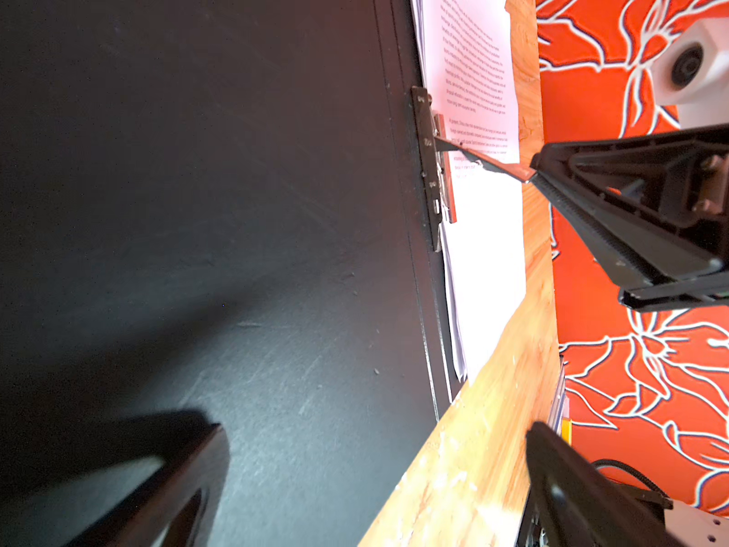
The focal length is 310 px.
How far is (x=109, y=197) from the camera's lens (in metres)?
0.078

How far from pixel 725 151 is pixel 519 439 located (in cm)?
34.8

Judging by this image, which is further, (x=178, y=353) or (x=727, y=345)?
(x=727, y=345)

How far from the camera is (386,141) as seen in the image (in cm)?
16.5

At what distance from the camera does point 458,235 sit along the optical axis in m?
0.229

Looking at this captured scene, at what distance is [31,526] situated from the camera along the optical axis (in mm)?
70

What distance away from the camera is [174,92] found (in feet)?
0.290

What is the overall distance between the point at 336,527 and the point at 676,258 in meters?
0.182

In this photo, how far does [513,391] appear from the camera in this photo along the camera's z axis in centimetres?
36.1

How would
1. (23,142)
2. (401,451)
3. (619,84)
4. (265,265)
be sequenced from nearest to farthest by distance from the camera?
(23,142)
(265,265)
(401,451)
(619,84)

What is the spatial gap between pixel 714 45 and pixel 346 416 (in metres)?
0.251

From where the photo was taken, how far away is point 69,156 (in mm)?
73

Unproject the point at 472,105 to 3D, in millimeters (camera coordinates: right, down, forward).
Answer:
(94, -136, 257)

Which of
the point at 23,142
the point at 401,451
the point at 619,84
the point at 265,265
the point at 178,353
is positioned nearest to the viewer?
the point at 23,142

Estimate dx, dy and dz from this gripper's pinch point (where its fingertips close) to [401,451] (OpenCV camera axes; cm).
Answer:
(1.9, 4.7, 8.2)

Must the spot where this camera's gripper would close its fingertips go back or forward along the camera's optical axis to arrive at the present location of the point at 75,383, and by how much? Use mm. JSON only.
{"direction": "back", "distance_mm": 21}

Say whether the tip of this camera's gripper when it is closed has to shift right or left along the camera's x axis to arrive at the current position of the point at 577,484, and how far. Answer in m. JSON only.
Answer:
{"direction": "right", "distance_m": 0.047}

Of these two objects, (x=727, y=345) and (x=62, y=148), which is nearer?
(x=62, y=148)

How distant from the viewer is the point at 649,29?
1.496 ft

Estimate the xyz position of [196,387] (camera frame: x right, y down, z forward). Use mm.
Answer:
(-50, 32, 94)

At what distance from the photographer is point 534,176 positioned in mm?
155

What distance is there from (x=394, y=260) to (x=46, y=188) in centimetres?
13.5

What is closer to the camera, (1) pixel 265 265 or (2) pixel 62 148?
(2) pixel 62 148

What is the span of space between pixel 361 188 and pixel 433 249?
7.7cm

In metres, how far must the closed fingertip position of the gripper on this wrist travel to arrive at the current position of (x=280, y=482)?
0.047

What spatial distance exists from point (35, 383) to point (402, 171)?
0.162 m

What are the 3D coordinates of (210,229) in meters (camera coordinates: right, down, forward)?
(-0.048, -0.013, 0.097)
